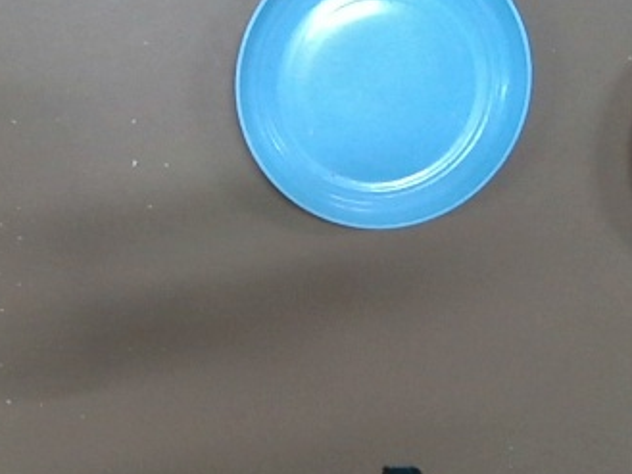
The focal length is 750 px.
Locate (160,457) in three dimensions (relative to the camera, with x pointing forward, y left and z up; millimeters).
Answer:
(581, 123, -173)

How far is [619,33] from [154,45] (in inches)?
12.72

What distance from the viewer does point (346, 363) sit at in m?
0.58

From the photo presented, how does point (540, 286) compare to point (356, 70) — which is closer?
point (356, 70)

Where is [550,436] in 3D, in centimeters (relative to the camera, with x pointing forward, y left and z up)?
(61.2, -17.8, -15.4)

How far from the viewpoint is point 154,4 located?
0.50 m

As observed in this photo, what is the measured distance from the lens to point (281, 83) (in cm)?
51.1

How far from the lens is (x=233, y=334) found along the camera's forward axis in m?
0.56

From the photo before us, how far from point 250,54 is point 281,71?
0.03 m

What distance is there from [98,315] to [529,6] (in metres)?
0.38

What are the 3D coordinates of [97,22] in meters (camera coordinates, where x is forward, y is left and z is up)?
(0.495, 0.152, 0.149)

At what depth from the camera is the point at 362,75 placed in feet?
1.70

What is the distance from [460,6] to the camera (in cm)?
51.0

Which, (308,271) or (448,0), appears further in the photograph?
(308,271)

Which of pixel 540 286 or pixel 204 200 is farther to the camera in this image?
pixel 540 286

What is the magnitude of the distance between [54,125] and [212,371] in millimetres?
219

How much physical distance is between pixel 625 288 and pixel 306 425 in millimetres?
259

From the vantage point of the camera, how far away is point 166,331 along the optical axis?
1.825 ft

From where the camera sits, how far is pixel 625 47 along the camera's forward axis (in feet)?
1.78

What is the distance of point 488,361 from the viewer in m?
0.59

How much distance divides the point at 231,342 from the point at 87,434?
0.14 m

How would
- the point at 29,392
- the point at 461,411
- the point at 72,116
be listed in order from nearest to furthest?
the point at 72,116, the point at 29,392, the point at 461,411

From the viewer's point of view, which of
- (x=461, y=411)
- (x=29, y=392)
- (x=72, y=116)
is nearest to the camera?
(x=72, y=116)
